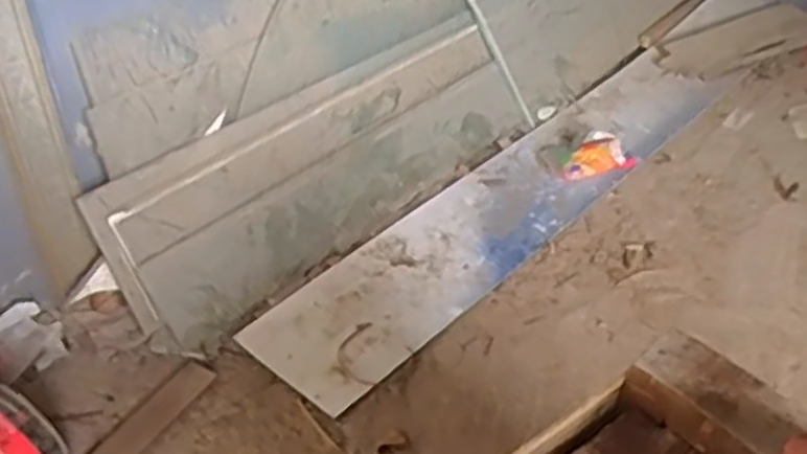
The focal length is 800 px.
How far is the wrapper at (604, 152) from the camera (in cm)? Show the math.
Edges: (562, 175), (636, 159)
True span ≈ 14.4 cm
Span in pixels = √((636 - 562)² + (175 - 159)²) = 76 px
Distance = focal length × true span / span in pixels = 800 × 14.4 / 76 = 151.6 cm
